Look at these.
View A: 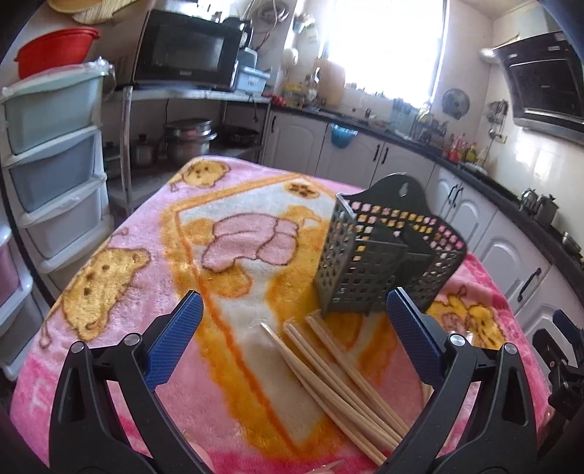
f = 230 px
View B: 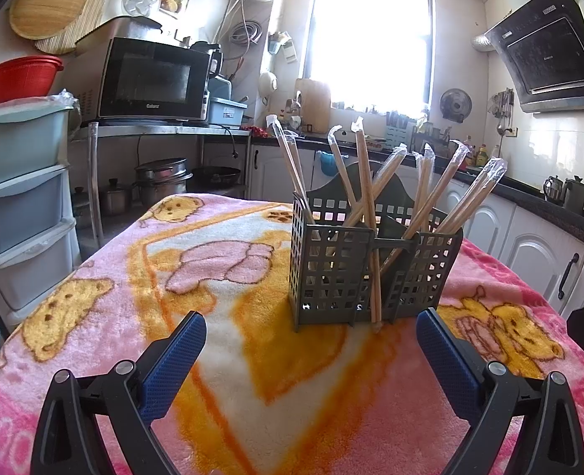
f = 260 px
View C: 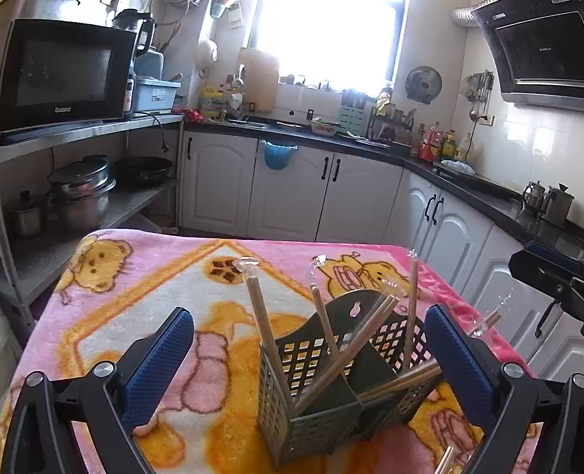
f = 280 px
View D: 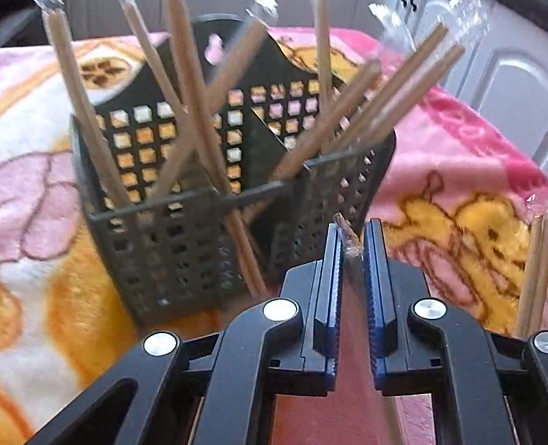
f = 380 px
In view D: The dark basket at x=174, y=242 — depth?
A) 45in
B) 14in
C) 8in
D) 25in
C
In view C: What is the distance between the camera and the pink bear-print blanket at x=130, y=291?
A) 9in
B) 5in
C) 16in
C
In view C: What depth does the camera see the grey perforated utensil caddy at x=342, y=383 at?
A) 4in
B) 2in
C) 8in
C
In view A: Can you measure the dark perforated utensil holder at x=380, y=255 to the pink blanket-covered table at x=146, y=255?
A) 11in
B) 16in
A
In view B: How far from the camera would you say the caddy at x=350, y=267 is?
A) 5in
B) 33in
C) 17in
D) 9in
D
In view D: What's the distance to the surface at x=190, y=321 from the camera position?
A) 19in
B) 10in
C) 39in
B
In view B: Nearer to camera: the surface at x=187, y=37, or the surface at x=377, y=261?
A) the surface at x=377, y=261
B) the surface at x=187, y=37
A
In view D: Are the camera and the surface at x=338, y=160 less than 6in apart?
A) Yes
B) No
B
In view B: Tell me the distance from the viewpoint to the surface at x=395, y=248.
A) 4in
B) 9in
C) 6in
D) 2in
B
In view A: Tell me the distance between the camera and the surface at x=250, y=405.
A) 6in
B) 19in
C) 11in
A
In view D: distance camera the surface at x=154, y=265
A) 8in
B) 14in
A
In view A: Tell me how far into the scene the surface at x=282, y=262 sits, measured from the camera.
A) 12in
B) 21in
A
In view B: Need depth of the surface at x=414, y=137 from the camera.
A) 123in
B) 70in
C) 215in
B
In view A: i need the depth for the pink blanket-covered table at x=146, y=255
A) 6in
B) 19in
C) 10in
C
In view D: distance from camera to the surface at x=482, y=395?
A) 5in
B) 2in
B
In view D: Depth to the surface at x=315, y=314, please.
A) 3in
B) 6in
A
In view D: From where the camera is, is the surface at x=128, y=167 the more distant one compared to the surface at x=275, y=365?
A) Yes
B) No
A
